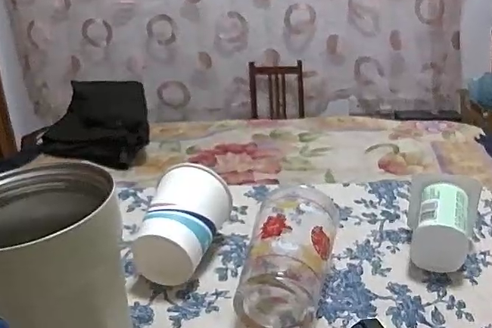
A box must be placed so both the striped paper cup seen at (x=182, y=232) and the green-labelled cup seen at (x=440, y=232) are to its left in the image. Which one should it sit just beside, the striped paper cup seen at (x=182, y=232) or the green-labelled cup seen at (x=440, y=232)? the green-labelled cup
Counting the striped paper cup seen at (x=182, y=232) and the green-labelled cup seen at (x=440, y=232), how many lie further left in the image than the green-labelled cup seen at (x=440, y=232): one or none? one
